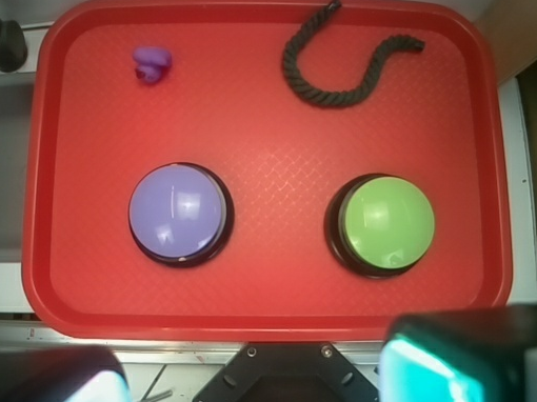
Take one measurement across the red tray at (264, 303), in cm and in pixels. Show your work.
True size: about 40.6 cm
Opposite edges: (28, 168), (503, 168)
Size in pixels = 503 - 28 = 475 px
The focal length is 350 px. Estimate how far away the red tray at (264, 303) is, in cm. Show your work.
Depth = focal length * true size / size in pixels = 350 * 40.6 / 475 = 29.9 cm
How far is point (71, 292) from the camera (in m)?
0.29
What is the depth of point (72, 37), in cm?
30.5
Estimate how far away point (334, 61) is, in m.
0.31
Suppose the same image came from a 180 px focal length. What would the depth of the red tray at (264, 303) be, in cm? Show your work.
Depth = focal length * true size / size in pixels = 180 * 40.6 / 475 = 15.4 cm
